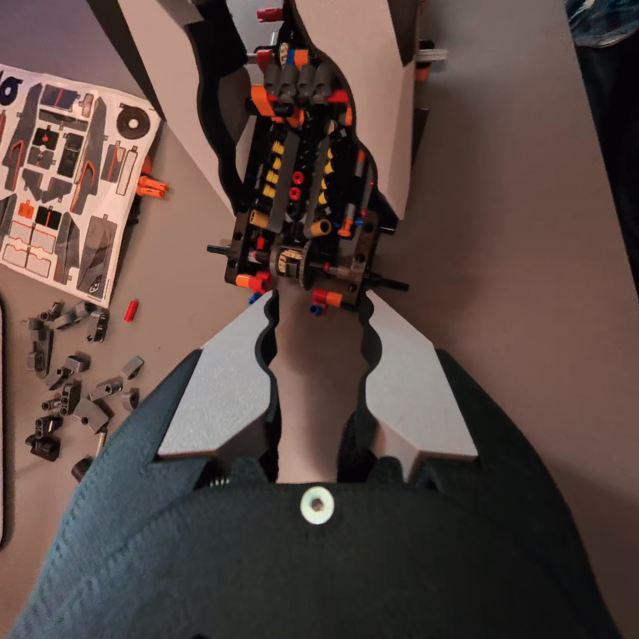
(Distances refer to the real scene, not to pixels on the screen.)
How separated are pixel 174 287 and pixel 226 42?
13.8cm

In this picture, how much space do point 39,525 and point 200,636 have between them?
0.294m

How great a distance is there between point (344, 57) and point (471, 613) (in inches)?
5.43

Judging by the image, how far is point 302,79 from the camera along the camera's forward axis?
0.115 m

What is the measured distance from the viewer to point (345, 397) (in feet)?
0.547

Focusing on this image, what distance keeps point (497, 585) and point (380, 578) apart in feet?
0.057

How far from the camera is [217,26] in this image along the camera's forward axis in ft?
0.359

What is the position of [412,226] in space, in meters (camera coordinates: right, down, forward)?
(0.055, -0.055, 0.160)

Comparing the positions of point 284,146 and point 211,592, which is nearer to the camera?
point 211,592

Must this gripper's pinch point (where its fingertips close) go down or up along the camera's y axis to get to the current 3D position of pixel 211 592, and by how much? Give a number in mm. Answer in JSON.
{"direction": "down", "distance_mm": 56}

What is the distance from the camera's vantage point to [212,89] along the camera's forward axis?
11.5cm

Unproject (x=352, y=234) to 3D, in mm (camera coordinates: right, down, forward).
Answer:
(20, -50, 157)

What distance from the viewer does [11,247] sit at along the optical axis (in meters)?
0.212

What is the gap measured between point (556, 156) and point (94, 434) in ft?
1.122

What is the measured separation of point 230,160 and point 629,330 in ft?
0.735

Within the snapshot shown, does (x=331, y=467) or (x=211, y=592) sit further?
(x=331, y=467)

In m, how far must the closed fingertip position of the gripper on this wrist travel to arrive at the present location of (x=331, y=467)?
0.110

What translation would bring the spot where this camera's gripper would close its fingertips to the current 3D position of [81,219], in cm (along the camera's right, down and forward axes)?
(-17.5, -5.8, 4.5)

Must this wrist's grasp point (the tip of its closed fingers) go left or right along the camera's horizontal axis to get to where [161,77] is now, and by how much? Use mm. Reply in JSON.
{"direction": "left", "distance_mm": 64}

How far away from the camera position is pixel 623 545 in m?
0.138

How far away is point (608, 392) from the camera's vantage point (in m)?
0.140

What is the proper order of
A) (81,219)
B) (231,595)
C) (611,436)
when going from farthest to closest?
(81,219) → (611,436) → (231,595)

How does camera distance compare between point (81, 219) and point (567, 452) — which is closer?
point (567, 452)

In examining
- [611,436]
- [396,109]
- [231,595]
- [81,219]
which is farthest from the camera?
[81,219]

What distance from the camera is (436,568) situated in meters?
0.042

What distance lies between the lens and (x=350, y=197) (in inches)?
5.65

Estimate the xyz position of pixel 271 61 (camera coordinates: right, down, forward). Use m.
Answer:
(-0.027, -0.142, 0.147)
